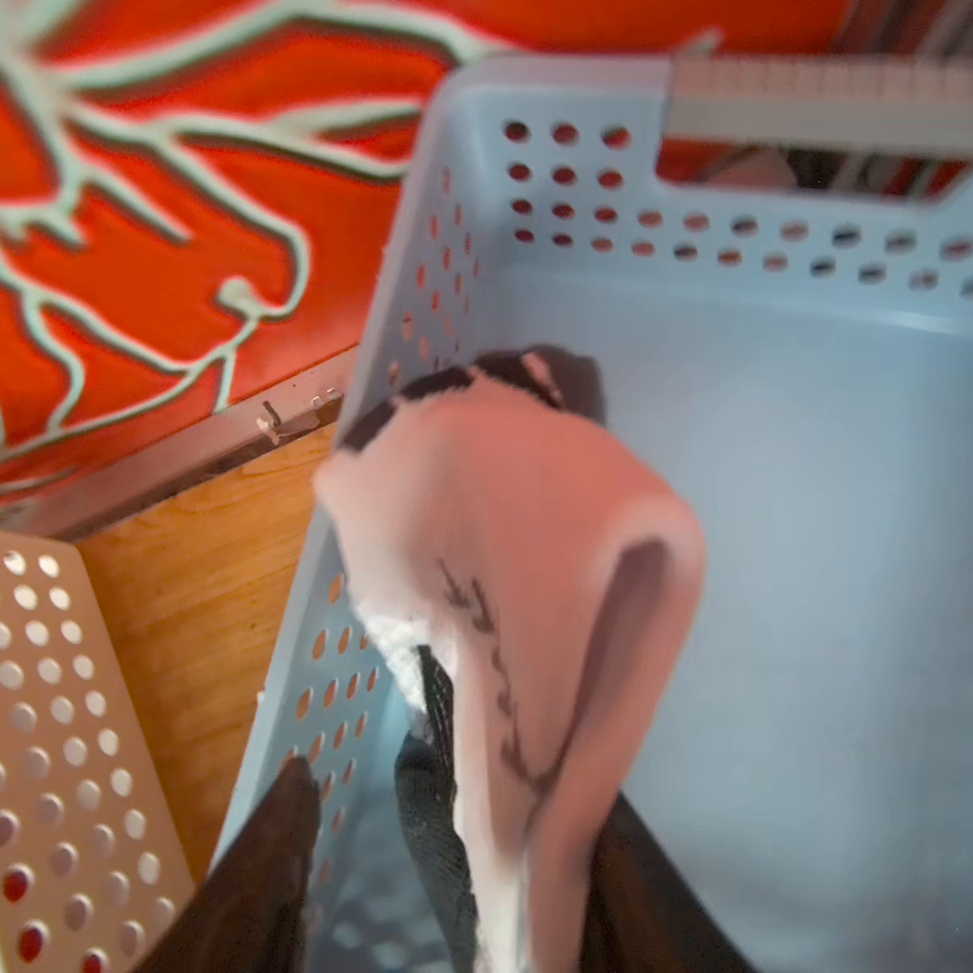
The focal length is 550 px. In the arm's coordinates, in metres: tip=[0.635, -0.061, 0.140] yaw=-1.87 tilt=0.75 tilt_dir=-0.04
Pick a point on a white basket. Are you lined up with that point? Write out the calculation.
White basket: at (41, 795)
Going straight down, the gripper lands at: (515, 703)
Error right in the image ≈ -0.143 m
Error up in the image ≈ -0.024 m
Image right, in the arm's axes = (cos(yaw), sin(yaw)) = (cos(-1.87), sin(-1.87)) = (-0.295, -0.956)
Image up, in the arm's axes = (-sin(yaw), cos(yaw)) = (0.956, -0.295)
Move = error right × image right + error up × image up = -0.143 × (-0.295, -0.956) + (-0.024) × (0.956, -0.295) = (0.019, 0.144) m
Goal = tip + move = (0.635, -0.061) + (0.019, 0.144) = (0.654, 0.083) m
Distance to move = √(0.019² + 0.144²) = 0.145 m
Lined up (within 0.02 m)? 0.145 ≥ 0.02, so no
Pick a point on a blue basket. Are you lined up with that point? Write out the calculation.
Blue basket: at (927, 396)
Going straight down, the gripper lands at: (515, 703)
Error right in the image ≈ 0.143 m
Error up in the image ≈ 0.096 m
Image right, in the arm's axes = (cos(yaw), sin(yaw)) = (cos(-1.87), sin(-1.87)) = (-0.295, -0.956)
Image up, in the arm's axes = (-sin(yaw), cos(yaw)) = (0.956, -0.295)
Move = error right × image right + error up × image up = 0.143 × (-0.295, -0.956) + 0.096 × (0.956, -0.295) = (0.050, -0.165) m
Goal = tip + move = (0.635, -0.061) + (0.050, -0.165) = (0.685, -0.226) m
Distance to move = √(0.050² + (-0.165)²) = 0.172 m
Lined up (within 0.02 m)? 0.172 ≥ 0.02, so no
